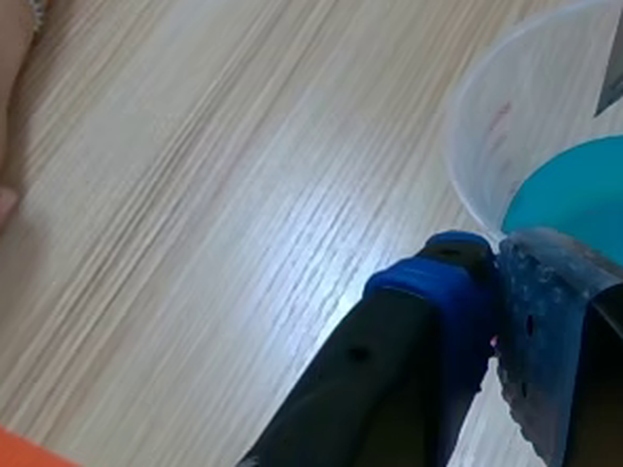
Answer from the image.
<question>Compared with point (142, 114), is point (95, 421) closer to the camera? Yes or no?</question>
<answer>yes</answer>
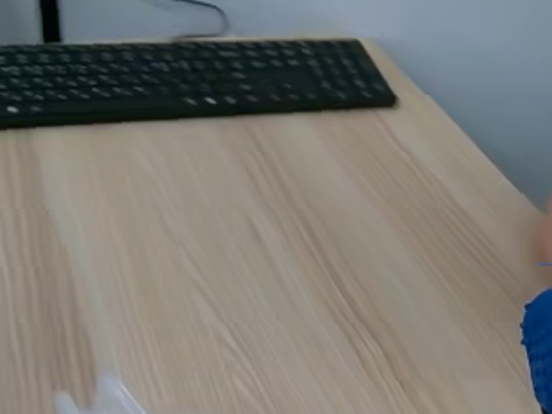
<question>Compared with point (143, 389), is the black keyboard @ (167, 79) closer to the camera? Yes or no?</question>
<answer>no</answer>
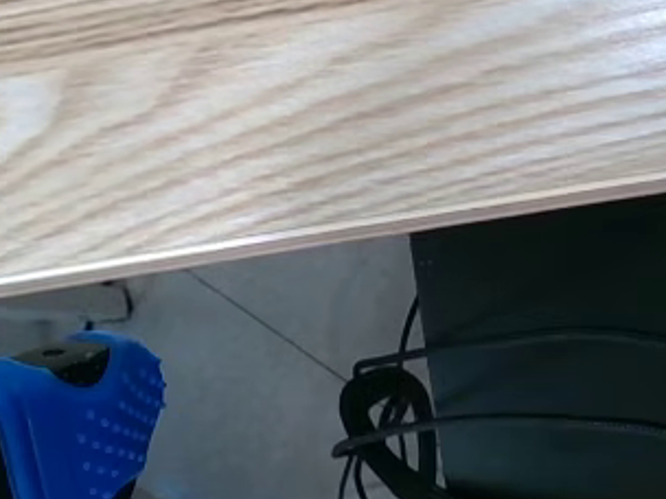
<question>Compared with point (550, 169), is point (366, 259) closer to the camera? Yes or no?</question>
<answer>no</answer>
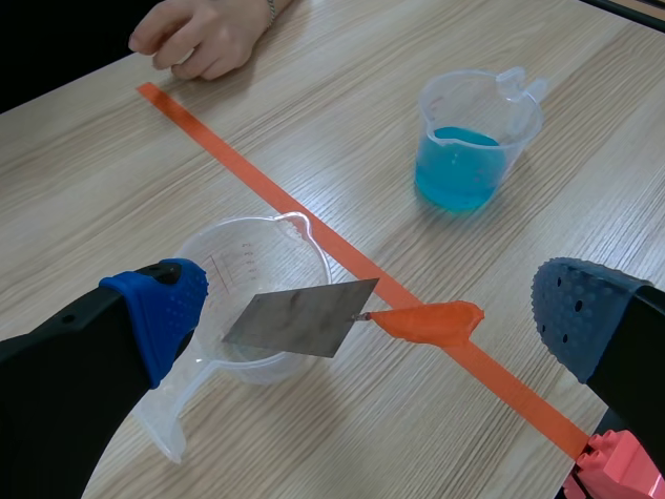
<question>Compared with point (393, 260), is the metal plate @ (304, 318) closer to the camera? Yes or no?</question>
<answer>yes</answer>
